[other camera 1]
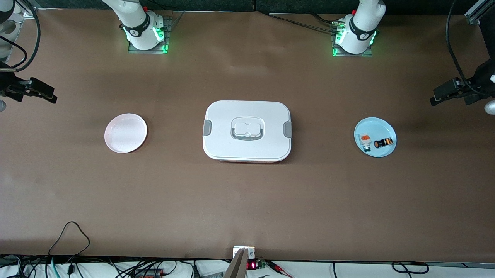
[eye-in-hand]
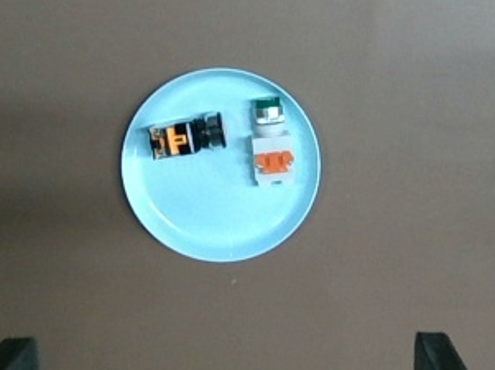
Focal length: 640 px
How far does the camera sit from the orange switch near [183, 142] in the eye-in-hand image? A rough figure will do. Approx. 59 centimetres
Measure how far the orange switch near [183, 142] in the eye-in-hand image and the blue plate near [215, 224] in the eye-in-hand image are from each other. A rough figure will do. Approx. 9 centimetres
